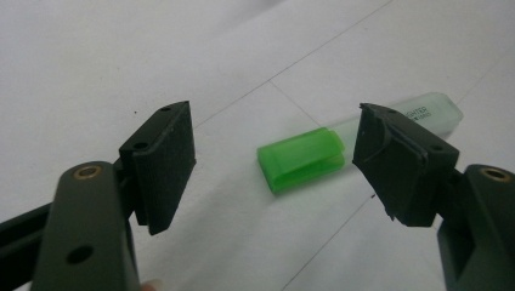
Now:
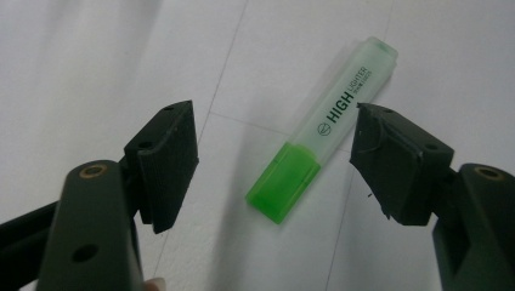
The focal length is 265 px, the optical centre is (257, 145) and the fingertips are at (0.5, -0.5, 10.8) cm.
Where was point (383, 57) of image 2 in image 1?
[447, 110]
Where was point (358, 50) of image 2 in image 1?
[425, 95]
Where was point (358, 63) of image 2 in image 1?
[421, 103]
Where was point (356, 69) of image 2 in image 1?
[417, 106]
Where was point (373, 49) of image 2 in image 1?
[440, 99]
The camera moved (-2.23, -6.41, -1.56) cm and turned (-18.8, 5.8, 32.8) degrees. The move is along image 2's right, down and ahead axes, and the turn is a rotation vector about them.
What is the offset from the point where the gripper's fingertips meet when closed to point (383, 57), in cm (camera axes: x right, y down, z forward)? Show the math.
Match in image 1: (447, 110)
Lens distortion: small
With the camera's turn undone = (447, 110) rotated by (18.8, -5.8, -32.8) degrees = (359, -82)
Shift in y = -82 − 57 = -139 px
Pixels from centre = -82 − 145 = -227 px
Depth = (focal length × move down − pixels from centre × move ahead) ÷ shift = (265 × (-6.41) − (-227) × (-1.56)) ÷ (-139) = (-1698.65 − 354.12) ÷ (-139) = -2052.77 ÷ (-139) = 14.8 cm
Right of the camera = (x − centre x) × depth ÷ focal length = (383 − 257) × 14.8 ÷ 265 = 7.0 cm
Down from the camera = (y − centre y) × depth ÷ focal length = (57 − 145) × 14.8 ÷ 265 = -4.9 cm
From the fingertips = (right, down, depth) − fingertips = (7.0, -4.9, 14.8) − (0.5, -0.5, 10.8) = (6.5, -4.4, 4.0) cm
Would closing now pinch that exact spot? no
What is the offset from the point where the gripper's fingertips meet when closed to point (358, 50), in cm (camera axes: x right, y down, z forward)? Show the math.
Match in image 1: (425, 95)
Lens distortion: small
With the camera's turn undone = (425, 95) rotated by (18.8, -5.8, -32.8) degrees = (332, -87)
Shift in y = -87 − 50 = -137 px
Pixels from centre = -87 − 145 = -232 px
Depth = (focal length × move down − pixels from centre × move ahead) ÷ shift = (265 × (-6.41) − (-232) × (-1.56)) ÷ (-137) = (-1698.65 − 361.92) ÷ (-137) = -2060.57 ÷ (-137) = 15.0 cm
Right of the camera = (x − centre x) × depth ÷ focal length = (358 − 257) × 15.0 ÷ 265 = 5.7 cm
Down from the camera = (y − centre y) × depth ÷ focal length = (50 − 145) × 15.0 ÷ 265 = -5.4 cm
From the fingertips = (right, down, depth) − fingertips = (5.7, -5.4, 15.0) − (0.5, -0.5, 10.8) = (5.2, -4.9, 4.2) cm
Would closing now pinch that exact spot? no
